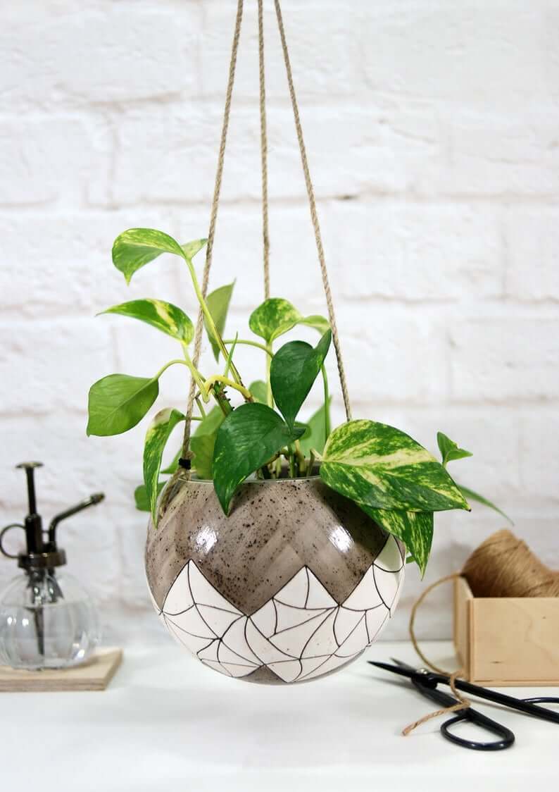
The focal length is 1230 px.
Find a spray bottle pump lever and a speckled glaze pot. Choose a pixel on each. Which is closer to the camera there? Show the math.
Spray bottle pump lever: at (70, 513), depth ≈ 106.7 cm
Speckled glaze pot: at (272, 577), depth ≈ 77.3 cm
Compare the depths: 77.3 < 106.7
Closer: speckled glaze pot
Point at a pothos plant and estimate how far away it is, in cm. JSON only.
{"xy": [267, 412], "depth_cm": 78.7}
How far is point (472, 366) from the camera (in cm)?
111.7
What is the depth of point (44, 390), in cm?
112.2
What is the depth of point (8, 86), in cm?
111.1
